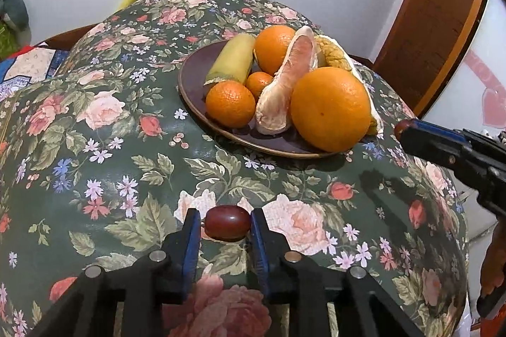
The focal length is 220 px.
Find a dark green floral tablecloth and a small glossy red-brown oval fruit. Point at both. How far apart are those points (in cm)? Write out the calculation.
Dark green floral tablecloth: pixel (92, 159), depth ≈ 13.3 cm
Small glossy red-brown oval fruit: pixel (228, 223), depth ≈ 11.5 cm
Difference across the image ≈ 10.2 cm
Depth difference = 13.3 - 11.5 = 1.8 cm
Straight-line distance = √(difference across the image² + depth difference²) = √(10.2² + 1.8²) = 10.4 cm
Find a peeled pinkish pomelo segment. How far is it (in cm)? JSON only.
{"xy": [292, 74], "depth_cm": 16.0}
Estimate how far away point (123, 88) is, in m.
0.186
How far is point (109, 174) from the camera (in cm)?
13.1
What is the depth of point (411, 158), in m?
0.185
